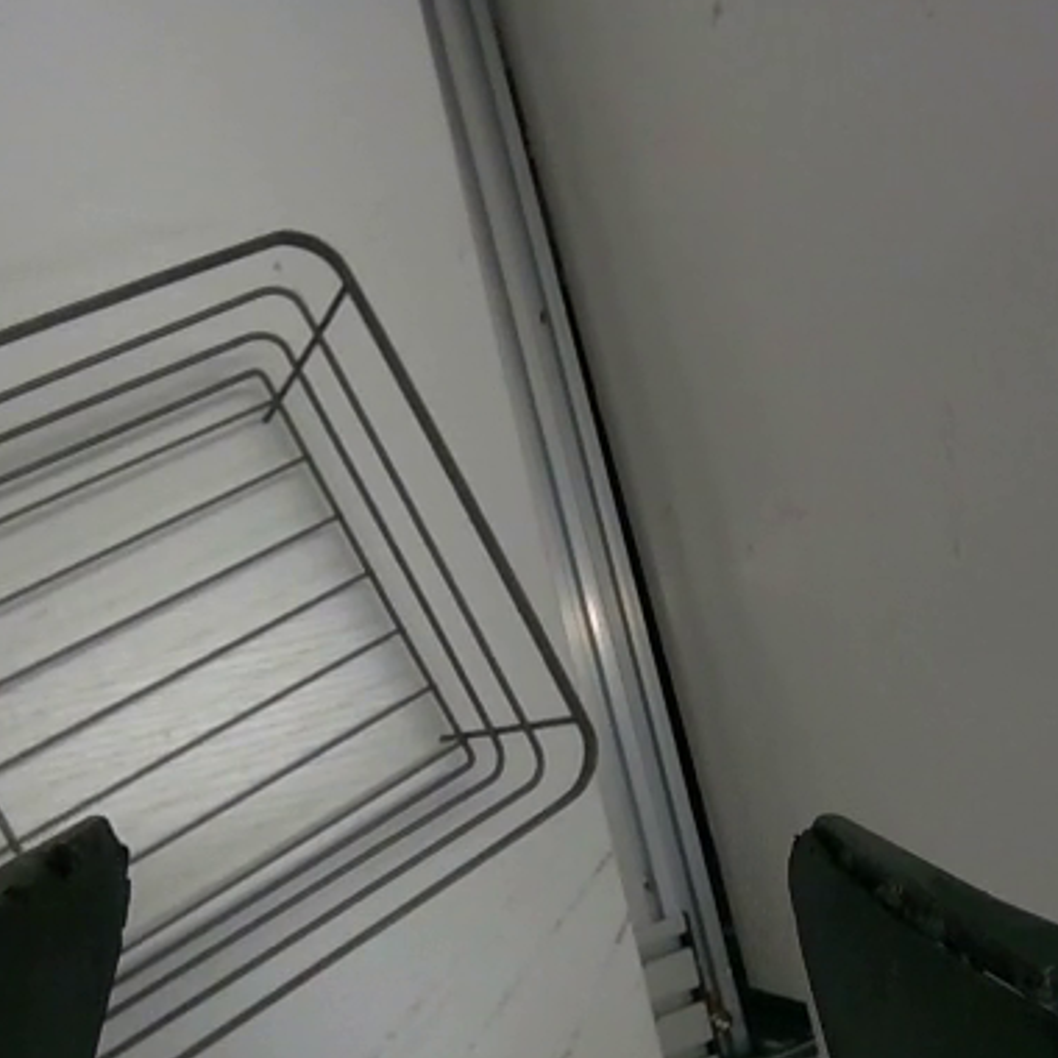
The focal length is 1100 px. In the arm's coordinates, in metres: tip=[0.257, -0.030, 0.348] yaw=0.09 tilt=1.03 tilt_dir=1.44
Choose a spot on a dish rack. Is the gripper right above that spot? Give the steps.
Dish rack: at (148, 561)
Where the gripper would land: (190, 833)
Gap right in the picture ≈ -0.021 m
Gap up in the picture ≈ 0.120 m
Picture right, in the arm's axes = (cos(yaw), sin(yaw)) = (cos(0.09), sin(0.09)) = (0.996, 0.090)
Picture up, in the arm's axes = (-sin(yaw), cos(yaw)) = (-0.090, 0.996)
Move = gap right × picture right + gap up × picture up = -0.021 × (0.996, 0.090) + 0.120 × (-0.090, 0.996) = (-0.032, 0.118) m
Goal = tip + move = (0.257, -0.030) + (-0.032, 0.118) = (0.225, 0.088) m
Distance to move = √((-0.032)² + 0.118²) = 0.122 m
Lined up (within 0.02 m)? 0.122 ≥ 0.02, so no
